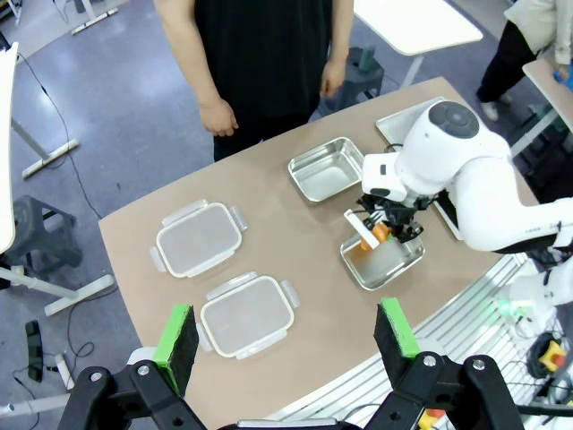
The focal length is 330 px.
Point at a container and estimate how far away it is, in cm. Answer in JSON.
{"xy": [329, 169], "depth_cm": 83.0}
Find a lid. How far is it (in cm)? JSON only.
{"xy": [252, 313], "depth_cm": 69.2}
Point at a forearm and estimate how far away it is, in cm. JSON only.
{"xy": [338, 33], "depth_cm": 82.1}
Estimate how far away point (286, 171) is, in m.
0.819
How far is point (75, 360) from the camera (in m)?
1.396
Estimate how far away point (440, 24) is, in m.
1.143
